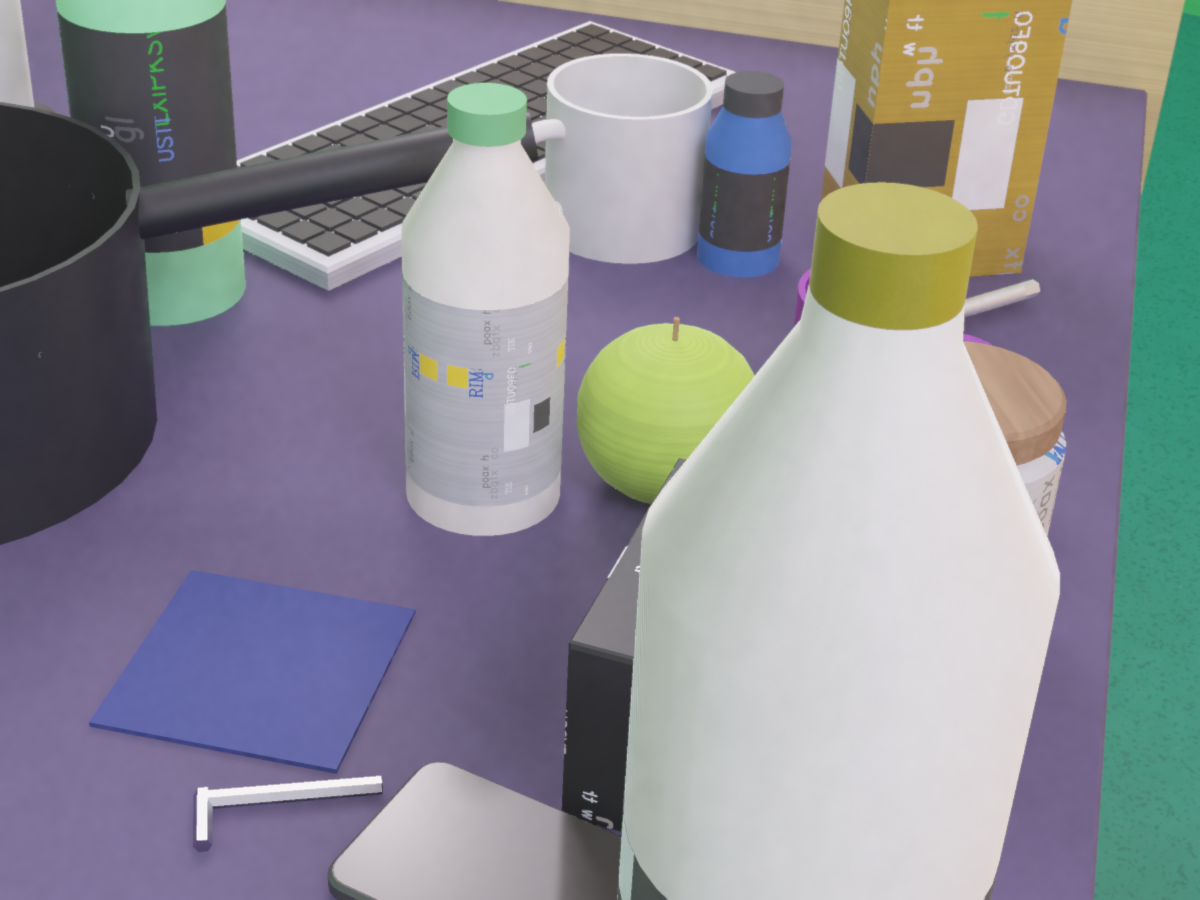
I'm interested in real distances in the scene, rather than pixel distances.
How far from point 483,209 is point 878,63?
289mm

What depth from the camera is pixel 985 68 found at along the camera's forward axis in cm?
92.9

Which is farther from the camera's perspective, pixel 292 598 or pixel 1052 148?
pixel 1052 148

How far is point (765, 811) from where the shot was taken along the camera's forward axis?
0.384 meters

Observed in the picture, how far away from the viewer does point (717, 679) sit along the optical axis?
37.4 centimetres

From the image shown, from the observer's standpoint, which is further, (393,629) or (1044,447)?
(393,629)

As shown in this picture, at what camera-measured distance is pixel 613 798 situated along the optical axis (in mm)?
640

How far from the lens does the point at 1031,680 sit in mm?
385

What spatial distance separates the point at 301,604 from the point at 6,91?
408mm

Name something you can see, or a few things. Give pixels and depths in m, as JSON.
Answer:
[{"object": "bottle", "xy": [484, 326], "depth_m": 0.731}, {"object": "mug", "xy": [627, 161], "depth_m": 0.961}]

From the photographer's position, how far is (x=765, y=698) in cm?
36.9

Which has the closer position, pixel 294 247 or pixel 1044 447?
pixel 1044 447

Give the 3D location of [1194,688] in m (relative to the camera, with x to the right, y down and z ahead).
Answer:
(0.621, 0.249, 1.964)

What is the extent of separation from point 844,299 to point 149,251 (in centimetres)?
60.8

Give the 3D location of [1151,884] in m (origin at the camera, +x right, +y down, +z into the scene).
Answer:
(0.507, 0.400, 1.730)

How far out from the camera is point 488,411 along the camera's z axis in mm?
753

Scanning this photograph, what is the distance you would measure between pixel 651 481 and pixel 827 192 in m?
0.295

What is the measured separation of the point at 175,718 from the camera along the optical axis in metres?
0.683
